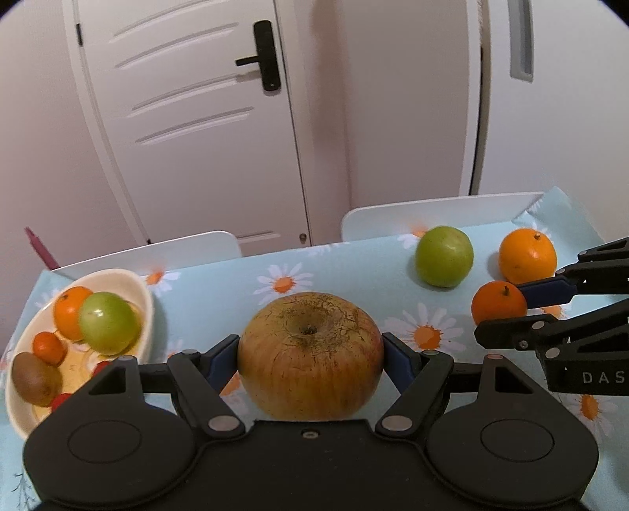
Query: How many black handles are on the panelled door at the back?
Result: There is one black handle on that door.
Query: Nearer to camera: the green apple at [108, 322], or the large russet apple at [311, 354]?
Result: the large russet apple
Query: Tell me how far into the scene the cream oval bowl at [144, 299] sits, measured from the camera. Measure in m.
Result: around 0.225 meters
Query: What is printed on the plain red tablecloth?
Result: The tablecloth isn't plain red; it is light blue with a pattern of white daisies.
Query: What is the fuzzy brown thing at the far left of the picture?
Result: A kiwi fruit
